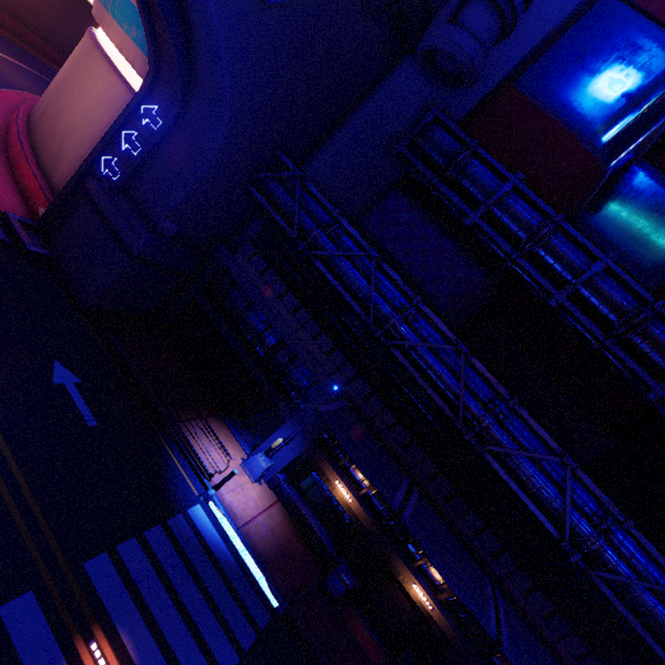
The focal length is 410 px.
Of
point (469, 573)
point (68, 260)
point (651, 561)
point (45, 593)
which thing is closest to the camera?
point (45, 593)

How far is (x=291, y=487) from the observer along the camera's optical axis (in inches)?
730

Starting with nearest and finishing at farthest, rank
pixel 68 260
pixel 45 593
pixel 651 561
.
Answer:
pixel 45 593 → pixel 651 561 → pixel 68 260

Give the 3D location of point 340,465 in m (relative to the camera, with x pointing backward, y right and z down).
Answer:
(-18.63, 0.33, 6.19)

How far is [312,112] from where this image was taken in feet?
59.6

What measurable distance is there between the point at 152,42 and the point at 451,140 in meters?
13.4

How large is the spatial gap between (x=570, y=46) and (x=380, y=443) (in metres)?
20.7

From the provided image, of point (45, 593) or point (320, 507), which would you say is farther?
point (320, 507)

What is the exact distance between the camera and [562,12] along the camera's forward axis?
19940 millimetres

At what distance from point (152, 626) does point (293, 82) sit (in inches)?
733

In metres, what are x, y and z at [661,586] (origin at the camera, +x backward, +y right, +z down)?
(-12.96, 10.13, 7.89)

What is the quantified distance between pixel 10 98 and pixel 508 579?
134ft

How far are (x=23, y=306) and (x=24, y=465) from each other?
7.04m

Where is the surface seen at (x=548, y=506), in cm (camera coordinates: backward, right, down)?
(-1422, 734, 599)

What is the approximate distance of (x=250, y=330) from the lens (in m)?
19.7

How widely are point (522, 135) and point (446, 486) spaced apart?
16837mm

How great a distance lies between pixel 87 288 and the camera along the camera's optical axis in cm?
1715

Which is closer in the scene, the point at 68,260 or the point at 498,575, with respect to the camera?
the point at 498,575

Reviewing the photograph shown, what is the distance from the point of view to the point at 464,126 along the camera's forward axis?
21612mm

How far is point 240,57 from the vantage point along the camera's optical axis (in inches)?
546

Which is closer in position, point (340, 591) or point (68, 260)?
point (340, 591)

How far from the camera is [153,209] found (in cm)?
1701

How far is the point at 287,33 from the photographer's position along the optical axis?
47.3 ft
